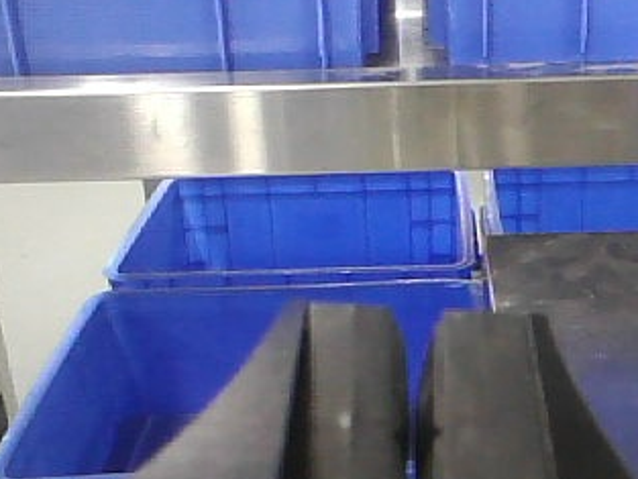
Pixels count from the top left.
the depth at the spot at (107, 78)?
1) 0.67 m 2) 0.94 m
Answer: 1
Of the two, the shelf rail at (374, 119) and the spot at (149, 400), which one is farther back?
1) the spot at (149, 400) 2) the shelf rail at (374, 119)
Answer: 1
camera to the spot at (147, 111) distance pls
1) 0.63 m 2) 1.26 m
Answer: 1
